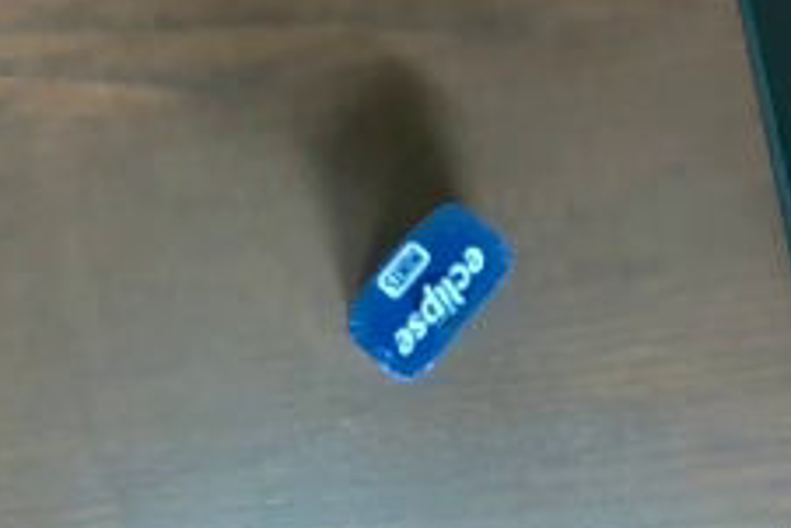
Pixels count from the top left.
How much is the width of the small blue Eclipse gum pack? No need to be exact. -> 2 cm
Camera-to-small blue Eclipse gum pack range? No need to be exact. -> 25 cm
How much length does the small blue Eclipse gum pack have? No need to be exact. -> 4 cm
